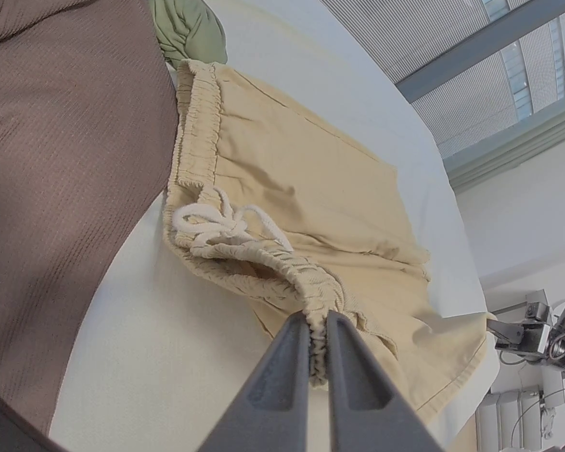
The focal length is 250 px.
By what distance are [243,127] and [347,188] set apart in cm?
19.8

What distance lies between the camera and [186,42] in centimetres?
20.5

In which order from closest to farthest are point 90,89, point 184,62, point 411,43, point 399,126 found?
point 90,89, point 184,62, point 399,126, point 411,43

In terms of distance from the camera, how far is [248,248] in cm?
11.9

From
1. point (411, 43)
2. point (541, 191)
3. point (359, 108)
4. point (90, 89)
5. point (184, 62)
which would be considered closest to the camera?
point (90, 89)

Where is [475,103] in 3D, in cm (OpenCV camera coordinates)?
(123.4, -75.2, 118.2)

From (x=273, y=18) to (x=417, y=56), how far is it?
1186 millimetres

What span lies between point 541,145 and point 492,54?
3.047 ft

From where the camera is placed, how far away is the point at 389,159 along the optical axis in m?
0.542

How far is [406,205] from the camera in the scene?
521 millimetres

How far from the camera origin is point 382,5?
2.793ft

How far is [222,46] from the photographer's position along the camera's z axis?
9.20 inches

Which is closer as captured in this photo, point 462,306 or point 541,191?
point 462,306

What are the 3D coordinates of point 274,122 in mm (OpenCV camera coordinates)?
(-11, -120, 276)

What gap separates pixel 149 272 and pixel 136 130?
9.6 cm

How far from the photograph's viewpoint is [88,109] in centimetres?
12.4

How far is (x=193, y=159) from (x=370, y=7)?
1.300 m

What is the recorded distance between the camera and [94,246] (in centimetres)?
13.2

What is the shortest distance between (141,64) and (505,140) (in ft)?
6.582

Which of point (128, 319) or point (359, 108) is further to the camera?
point (359, 108)

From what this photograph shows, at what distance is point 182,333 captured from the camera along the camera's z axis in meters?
0.163

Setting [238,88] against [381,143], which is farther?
[381,143]

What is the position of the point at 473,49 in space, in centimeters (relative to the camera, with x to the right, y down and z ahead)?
(101.8, -91.8, 88.7)
